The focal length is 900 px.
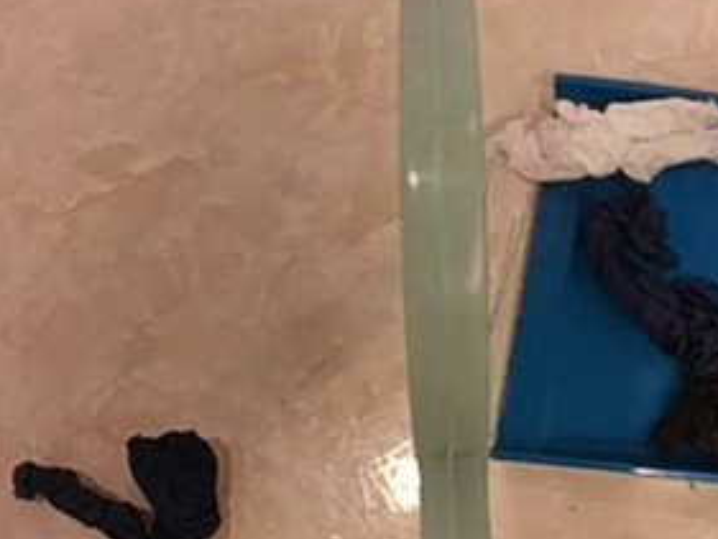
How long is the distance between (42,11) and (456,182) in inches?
12.32

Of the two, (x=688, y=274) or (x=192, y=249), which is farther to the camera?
(x=192, y=249)

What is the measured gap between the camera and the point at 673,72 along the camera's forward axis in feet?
0.96

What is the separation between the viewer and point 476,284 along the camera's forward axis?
0.327 ft

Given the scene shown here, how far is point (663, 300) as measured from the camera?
26.1 cm

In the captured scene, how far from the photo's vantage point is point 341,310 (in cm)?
29.3

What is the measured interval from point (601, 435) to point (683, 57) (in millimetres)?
134

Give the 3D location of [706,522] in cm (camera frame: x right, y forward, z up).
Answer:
(10.3, 25.0, -7.7)

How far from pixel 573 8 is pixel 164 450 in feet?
0.67

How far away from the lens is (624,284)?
0.873 feet

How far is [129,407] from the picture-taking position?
0.30 m

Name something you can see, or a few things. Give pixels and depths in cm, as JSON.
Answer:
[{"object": "shallow blue plastic dustpan", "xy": [573, 407], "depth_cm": 26.6}, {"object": "pale green hand brush", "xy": [445, 279], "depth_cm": 10.0}, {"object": "paper scraps", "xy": [175, 494], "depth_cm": 26.6}]

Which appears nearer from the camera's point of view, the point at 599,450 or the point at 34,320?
the point at 599,450

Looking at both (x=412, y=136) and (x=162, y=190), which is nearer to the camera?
(x=412, y=136)

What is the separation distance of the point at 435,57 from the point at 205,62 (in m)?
0.24

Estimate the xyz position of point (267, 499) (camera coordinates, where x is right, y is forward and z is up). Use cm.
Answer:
(-3.0, 28.1, -7.3)

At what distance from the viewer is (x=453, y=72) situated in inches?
4.08

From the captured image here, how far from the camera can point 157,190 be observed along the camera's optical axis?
32.0 cm
